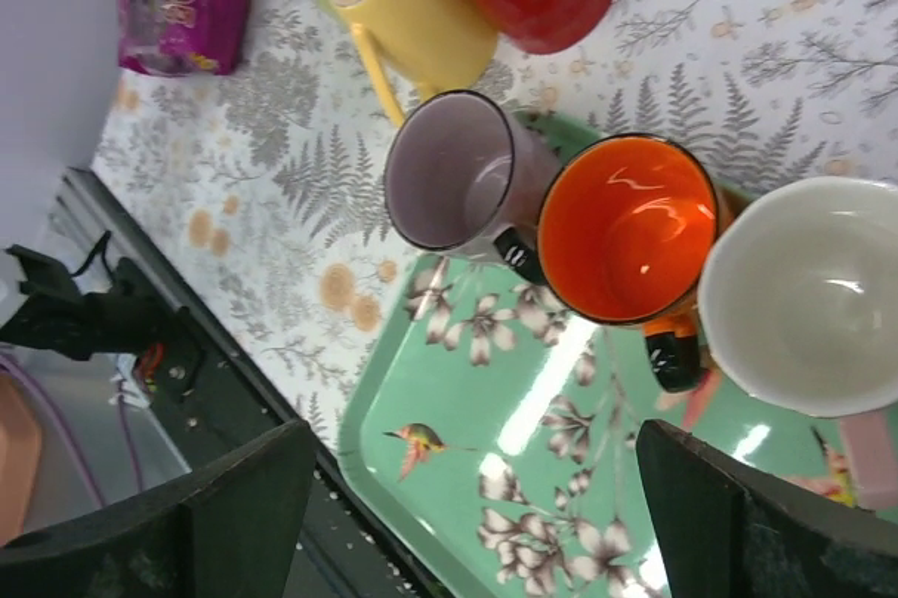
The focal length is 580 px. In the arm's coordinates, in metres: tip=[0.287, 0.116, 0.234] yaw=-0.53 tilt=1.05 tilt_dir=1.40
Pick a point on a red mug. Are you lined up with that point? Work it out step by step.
Red mug: at (540, 25)
Going straight down, the gripper lands at: (676, 419)
Gap right in the image ≈ -0.065 m
Gap up in the image ≈ 0.245 m
Image right, in the arm's axes = (cos(yaw), sin(yaw)) = (cos(-0.53), sin(-0.53)) = (0.863, -0.506)
Image up, in the arm's axes = (-sin(yaw), cos(yaw)) = (0.506, 0.863)
Move = gap right × image right + gap up × image up = -0.065 × (0.863, -0.506) + 0.245 × (0.506, 0.863) = (0.068, 0.244) m
Goal = tip + move = (0.287, 0.116) + (0.068, 0.244) = (0.355, 0.360) m
Distance to move = √(0.068² + 0.244²) = 0.253 m
Lined up (within 0.02 m)? 0.253 ≥ 0.02, so no
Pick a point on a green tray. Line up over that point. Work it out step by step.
Green tray: at (497, 410)
Going straight down, the gripper lands at: (676, 419)
Gap right in the image ≈ -0.119 m
Gap up in the image ≈ 0.006 m
Image right, in the arm's axes = (cos(yaw), sin(yaw)) = (cos(-0.53), sin(-0.53)) = (0.863, -0.506)
Image up, in the arm's axes = (-sin(yaw), cos(yaw)) = (0.506, 0.863)
Move = gap right × image right + gap up × image up = -0.119 × (0.863, -0.506) + 0.006 × (0.506, 0.863) = (-0.100, 0.065) m
Goal = tip + move = (0.287, 0.116) + (-0.100, 0.065) = (0.187, 0.181) m
Distance to move = √((-0.100)² + 0.065²) = 0.119 m
Lined up before moving (within 0.02 m)? 0.119 ≥ 0.02, so no
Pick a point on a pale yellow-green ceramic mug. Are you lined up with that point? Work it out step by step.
Pale yellow-green ceramic mug: at (438, 43)
Going straight down, the gripper lands at: (676, 419)
Gap right in the image ≈ -0.130 m
Gap up in the image ≈ 0.246 m
Image right, in the arm's axes = (cos(yaw), sin(yaw)) = (cos(-0.53), sin(-0.53)) = (0.863, -0.506)
Image up, in the arm's axes = (-sin(yaw), cos(yaw)) = (0.506, 0.863)
Move = gap right × image right + gap up × image up = -0.130 × (0.863, -0.506) + 0.246 × (0.506, 0.863) = (0.012, 0.278) m
Goal = tip + move = (0.287, 0.116) + (0.012, 0.278) = (0.299, 0.394) m
Distance to move = √(0.012² + 0.278²) = 0.278 m
Lined up (within 0.02 m)? 0.278 ≥ 0.02, so no
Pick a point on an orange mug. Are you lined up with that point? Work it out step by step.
Orange mug: at (632, 218)
Going straight down, the gripper lands at: (676, 419)
Gap right in the image ≈ -0.019 m
Gap up in the image ≈ 0.119 m
Image right, in the arm's axes = (cos(yaw), sin(yaw)) = (cos(-0.53), sin(-0.53)) = (0.863, -0.506)
Image up, in the arm's axes = (-sin(yaw), cos(yaw)) = (0.506, 0.863)
Move = gap right × image right + gap up × image up = -0.019 × (0.863, -0.506) + 0.119 × (0.506, 0.863) = (0.044, 0.112) m
Goal = tip + move = (0.287, 0.116) + (0.044, 0.112) = (0.331, 0.228) m
Distance to move = √(0.044² + 0.112²) = 0.120 m
Lined up (within 0.02 m)? 0.120 ≥ 0.02, so no
